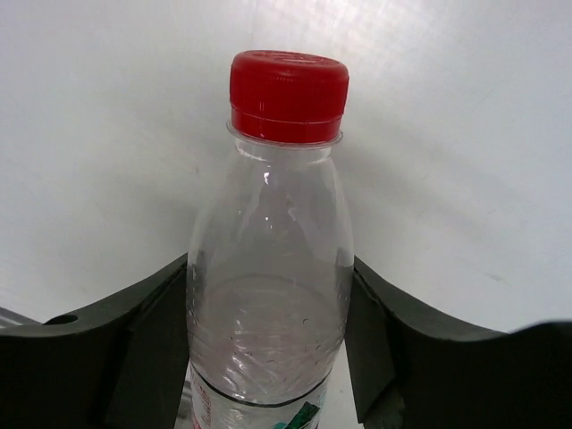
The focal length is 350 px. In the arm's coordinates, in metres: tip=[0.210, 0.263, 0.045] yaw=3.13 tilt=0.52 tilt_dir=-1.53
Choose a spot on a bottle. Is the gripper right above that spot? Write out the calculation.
Bottle: pixel (271, 252)
Spot straight below the gripper: (271, 258)
Error right in the image ≈ 0.003 m
Error up in the image ≈ 0.020 m
Image right, in the arm's axes = (cos(yaw), sin(yaw)) = (cos(3.13), sin(3.13)) = (-1.000, 0.012)
Image up, in the arm's axes = (-sin(yaw), cos(yaw)) = (-0.012, -1.000)
Move = error right × image right + error up × image up = 0.003 × (-1.000, 0.012) + 0.020 × (-0.012, -1.000) = (-0.003, -0.020) m
Target = tip + move = (0.210, 0.263) + (-0.003, -0.020) = (0.207, 0.243) m
Length of the move = √((-0.003)² + (-0.020)²) = 0.02022 m
Lined up (within 0.02 m)? 0.02022 ≥ 0.02, so no
